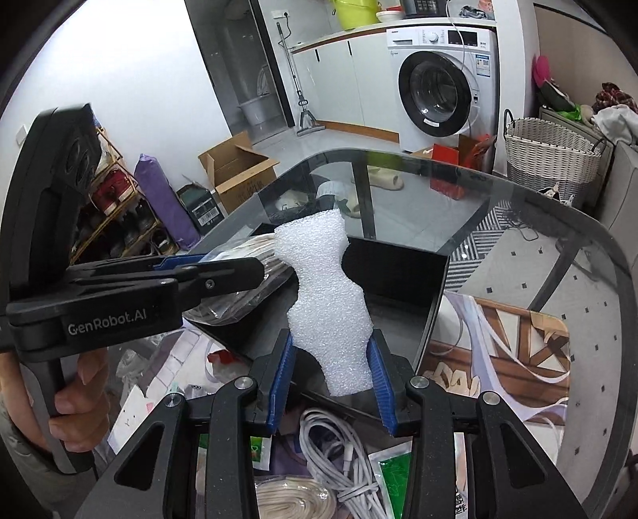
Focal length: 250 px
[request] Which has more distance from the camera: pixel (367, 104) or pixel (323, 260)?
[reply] Pixel (367, 104)
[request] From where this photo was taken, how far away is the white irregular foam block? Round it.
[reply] About 11 centimetres
